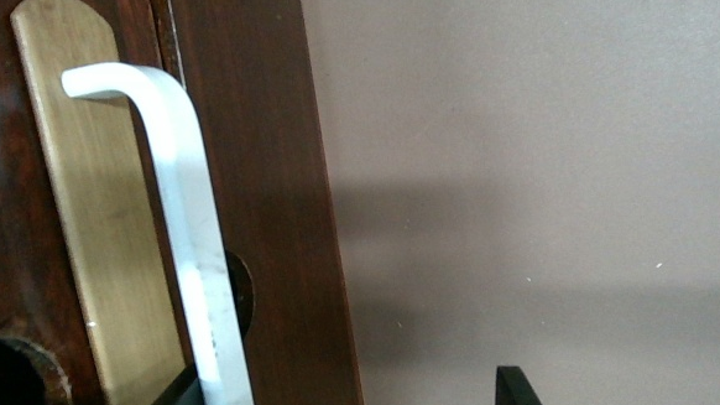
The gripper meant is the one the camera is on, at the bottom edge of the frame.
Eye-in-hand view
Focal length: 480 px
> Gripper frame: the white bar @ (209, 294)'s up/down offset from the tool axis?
Up: 4.3 centimeters
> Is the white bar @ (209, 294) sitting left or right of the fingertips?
Left
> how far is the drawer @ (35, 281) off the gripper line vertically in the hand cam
Up: 4.9 centimeters
